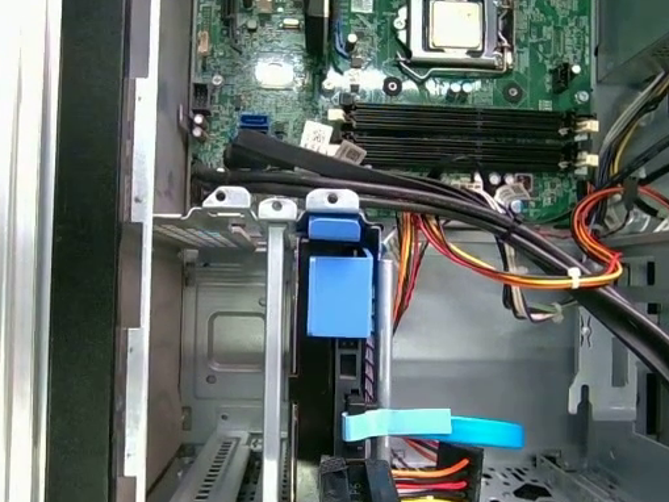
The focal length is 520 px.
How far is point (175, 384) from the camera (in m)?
0.298
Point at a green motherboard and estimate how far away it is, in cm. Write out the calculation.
Position in the image: (255, 67)
Opposite edges: (195, 59), (590, 59)
Apparent size = 590 − 195 = 395 px
Real size ≈ 24.4 cm
Distance = focal length × real size ÷ apparent size = 520 × 24.4 ÷ 395 = 32.1 cm
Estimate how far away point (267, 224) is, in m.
0.172
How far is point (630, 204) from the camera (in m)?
0.280
